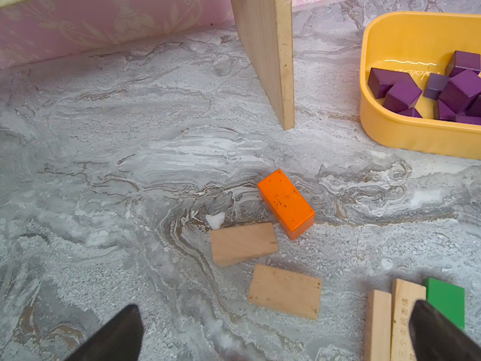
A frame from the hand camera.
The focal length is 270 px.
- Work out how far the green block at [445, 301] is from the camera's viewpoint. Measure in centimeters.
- Estimated at 22.9 centimeters.
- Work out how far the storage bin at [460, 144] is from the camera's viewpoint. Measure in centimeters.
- Estimated at 27.6 centimeters.
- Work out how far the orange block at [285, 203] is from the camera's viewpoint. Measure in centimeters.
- Estimated at 26.7 centimeters.
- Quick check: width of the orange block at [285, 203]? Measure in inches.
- About 1.3 inches.
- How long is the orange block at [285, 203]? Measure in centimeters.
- Around 6.3 centimeters long.
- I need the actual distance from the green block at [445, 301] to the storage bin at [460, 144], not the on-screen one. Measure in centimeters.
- Just about 14.2 centimeters.
